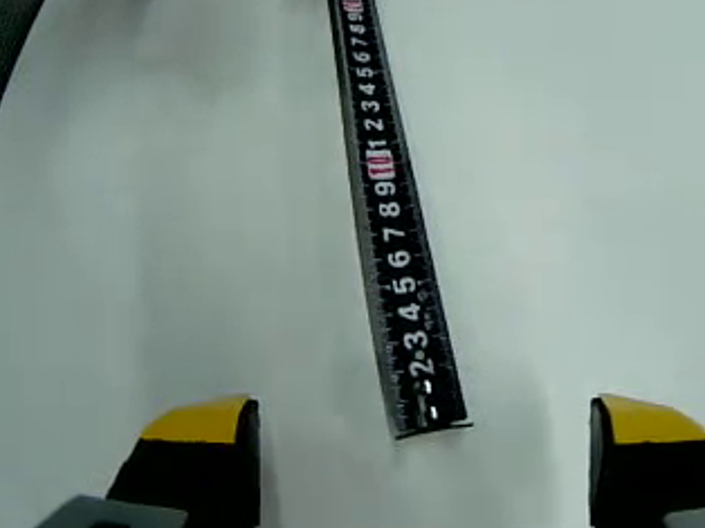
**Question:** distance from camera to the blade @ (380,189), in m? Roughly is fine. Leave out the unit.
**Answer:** 0.18

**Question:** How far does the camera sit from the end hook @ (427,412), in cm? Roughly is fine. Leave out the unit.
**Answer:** 15

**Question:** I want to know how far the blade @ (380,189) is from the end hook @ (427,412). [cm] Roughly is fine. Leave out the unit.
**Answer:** 9

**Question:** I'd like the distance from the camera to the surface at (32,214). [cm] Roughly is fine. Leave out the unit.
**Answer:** 22

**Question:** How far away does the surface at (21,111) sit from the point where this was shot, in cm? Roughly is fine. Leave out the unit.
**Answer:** 25

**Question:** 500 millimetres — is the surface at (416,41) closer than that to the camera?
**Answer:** Yep.

